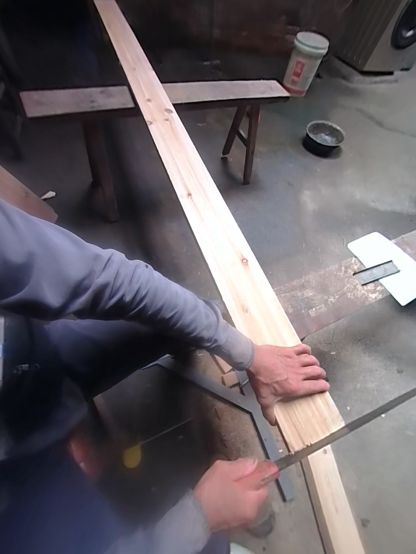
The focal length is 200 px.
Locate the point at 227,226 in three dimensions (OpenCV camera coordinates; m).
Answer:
(0.054, -0.137, 0.533)

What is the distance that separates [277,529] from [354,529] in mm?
246

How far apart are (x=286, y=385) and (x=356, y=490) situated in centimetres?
73.5

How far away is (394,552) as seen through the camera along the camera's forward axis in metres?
0.615

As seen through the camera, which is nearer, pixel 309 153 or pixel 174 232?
pixel 174 232

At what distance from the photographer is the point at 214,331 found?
325 millimetres

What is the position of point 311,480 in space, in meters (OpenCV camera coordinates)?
(0.361, 0.713, 0.683)

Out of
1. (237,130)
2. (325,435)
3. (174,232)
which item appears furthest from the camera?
(237,130)

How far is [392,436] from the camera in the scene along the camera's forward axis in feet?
2.473

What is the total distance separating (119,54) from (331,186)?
153.1cm

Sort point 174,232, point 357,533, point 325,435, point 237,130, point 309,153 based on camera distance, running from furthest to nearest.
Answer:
point 309,153 > point 237,130 > point 174,232 > point 357,533 > point 325,435

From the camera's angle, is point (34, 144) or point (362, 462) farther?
point (34, 144)

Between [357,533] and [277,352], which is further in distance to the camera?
[357,533]

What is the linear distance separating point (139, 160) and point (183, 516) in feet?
5.134

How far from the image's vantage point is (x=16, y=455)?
303 mm

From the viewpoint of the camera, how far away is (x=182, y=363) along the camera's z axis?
32.43 inches

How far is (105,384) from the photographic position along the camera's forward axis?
425mm

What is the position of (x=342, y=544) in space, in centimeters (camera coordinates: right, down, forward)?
(42.2, 83.9, 61.2)

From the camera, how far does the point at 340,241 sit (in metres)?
1.258

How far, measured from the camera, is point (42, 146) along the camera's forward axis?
1.136 m

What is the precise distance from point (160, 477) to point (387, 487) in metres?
0.780

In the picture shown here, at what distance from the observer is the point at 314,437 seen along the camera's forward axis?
14.15 inches

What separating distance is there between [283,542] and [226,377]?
19.67 inches
